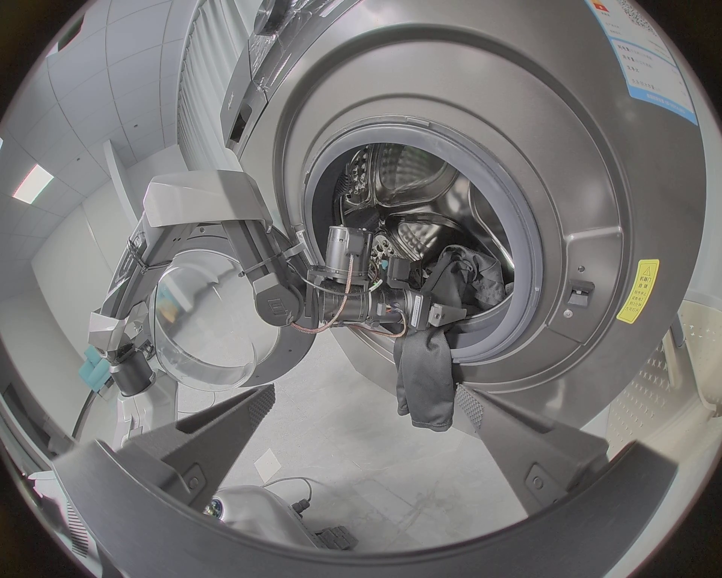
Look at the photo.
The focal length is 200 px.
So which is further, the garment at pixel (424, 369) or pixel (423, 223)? Looks like pixel (423, 223).
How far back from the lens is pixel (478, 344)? Looks like 21.2 centimetres.
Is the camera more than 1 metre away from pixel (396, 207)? No
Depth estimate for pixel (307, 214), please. It's roughly 27.9 centimetres from the lens.
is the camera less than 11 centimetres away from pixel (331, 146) No
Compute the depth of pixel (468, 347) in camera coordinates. About 23.0 centimetres from the camera.
